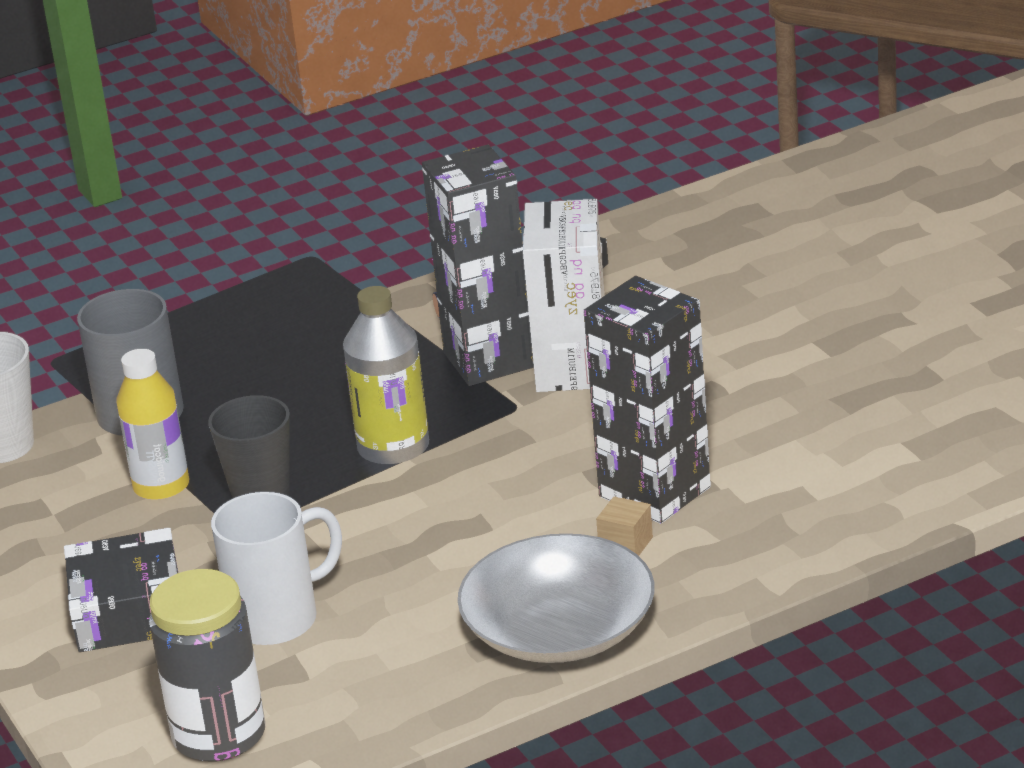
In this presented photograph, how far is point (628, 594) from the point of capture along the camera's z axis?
97.53 inches

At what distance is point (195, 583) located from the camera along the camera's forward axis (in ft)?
7.630

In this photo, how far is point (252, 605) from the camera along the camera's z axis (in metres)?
2.466

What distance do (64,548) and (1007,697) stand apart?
1.444 metres

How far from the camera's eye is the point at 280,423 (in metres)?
2.648

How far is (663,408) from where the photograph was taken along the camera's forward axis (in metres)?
2.530

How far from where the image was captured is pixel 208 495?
2.682 m

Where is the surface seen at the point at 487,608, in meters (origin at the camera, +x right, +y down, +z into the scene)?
(-0.021, 0.189, 2.479)

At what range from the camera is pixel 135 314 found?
9.176 ft

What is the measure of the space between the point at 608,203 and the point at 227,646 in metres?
2.455

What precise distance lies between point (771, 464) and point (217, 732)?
1.958 ft

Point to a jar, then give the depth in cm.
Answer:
(206, 665), 230.4 cm

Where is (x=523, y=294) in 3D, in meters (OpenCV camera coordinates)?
(0.011, -0.084, 2.770)

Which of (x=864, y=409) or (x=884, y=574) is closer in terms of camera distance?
(x=884, y=574)

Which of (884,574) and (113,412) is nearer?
(884,574)

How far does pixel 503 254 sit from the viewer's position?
8.989 ft

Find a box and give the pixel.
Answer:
(648, 396)

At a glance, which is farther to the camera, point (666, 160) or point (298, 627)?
point (666, 160)

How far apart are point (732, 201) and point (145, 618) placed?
87.1 centimetres
